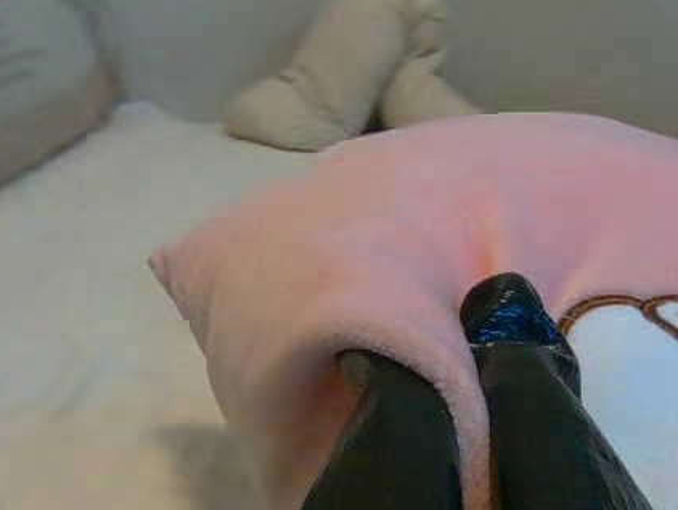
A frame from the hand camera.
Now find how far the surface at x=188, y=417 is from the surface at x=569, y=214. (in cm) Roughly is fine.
~38 cm
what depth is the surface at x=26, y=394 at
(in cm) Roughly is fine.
~47 cm
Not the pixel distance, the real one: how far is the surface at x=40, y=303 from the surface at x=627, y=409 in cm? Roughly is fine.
~57 cm
